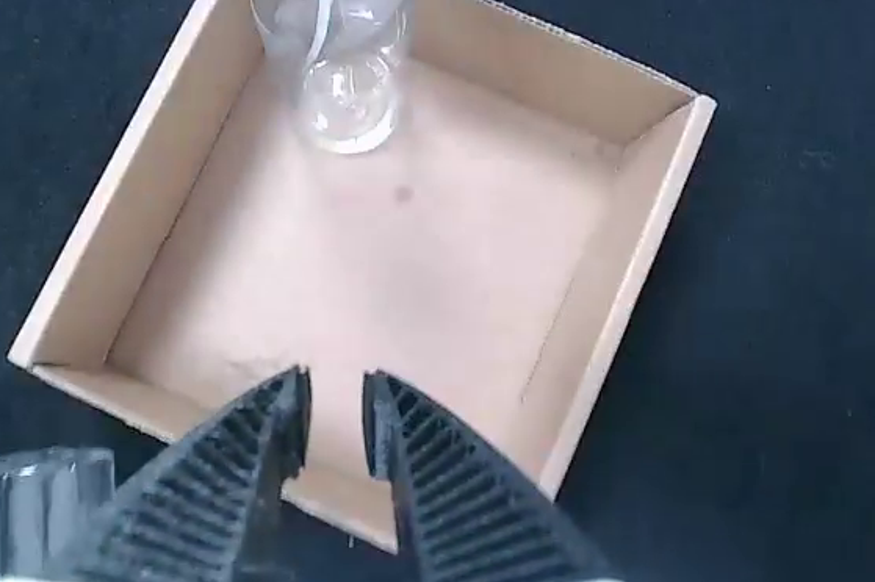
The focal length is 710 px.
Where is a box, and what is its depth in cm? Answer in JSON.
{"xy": [471, 257], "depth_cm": 25.9}
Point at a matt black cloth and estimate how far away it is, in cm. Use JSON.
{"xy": [728, 479], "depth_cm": 24.9}
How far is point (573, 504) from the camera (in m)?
0.25
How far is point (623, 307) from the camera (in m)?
0.20
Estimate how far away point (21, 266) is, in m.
0.26
